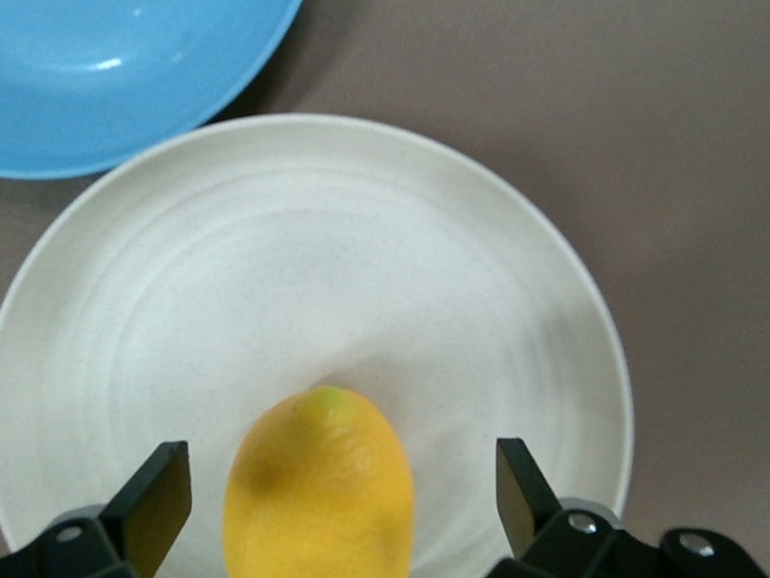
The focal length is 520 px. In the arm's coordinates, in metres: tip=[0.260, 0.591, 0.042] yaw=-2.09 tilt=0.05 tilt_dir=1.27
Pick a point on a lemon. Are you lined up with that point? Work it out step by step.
Lemon: pixel (321, 494)
Spot straight below the gripper: (343, 448)
Error right in the image ≈ -0.005 m
Error up in the image ≈ -0.009 m
Image right, in the arm's axes = (cos(yaw), sin(yaw)) = (cos(-2.09), sin(-2.09)) = (-0.496, -0.868)
Image up, in the arm's axes = (-sin(yaw), cos(yaw)) = (0.868, -0.496)
Move = error right × image right + error up × image up = -0.005 × (-0.496, -0.868) + (-0.009) × (0.868, -0.496) = (-0.005, 0.009) m
Goal = tip + move = (0.260, 0.591) + (-0.005, 0.009) = (0.255, 0.600) m
Distance to move = √((-0.005)² + 0.009²) = 0.010 m
Lined up (within 0.02 m)? 0.010 < 0.02, so yes
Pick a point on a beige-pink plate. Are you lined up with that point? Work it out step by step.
Beige-pink plate: pixel (349, 243)
Spot straight below the gripper: (343, 448)
Error right in the image ≈ 0.001 m
Error up in the image ≈ 0.061 m
Image right, in the arm's axes = (cos(yaw), sin(yaw)) = (cos(-2.09), sin(-2.09)) = (-0.496, -0.868)
Image up, in the arm's axes = (-sin(yaw), cos(yaw)) = (0.868, -0.496)
Move = error right × image right + error up × image up = 0.001 × (-0.496, -0.868) + 0.061 × (0.868, -0.496) = (0.052, -0.031) m
Goal = tip + move = (0.260, 0.591) + (0.052, -0.031) = (0.312, 0.560) m
Distance to move = √(0.052² + (-0.031)²) = 0.061 m
Lined up (within 0.02 m)? 0.061 ≥ 0.02, so no
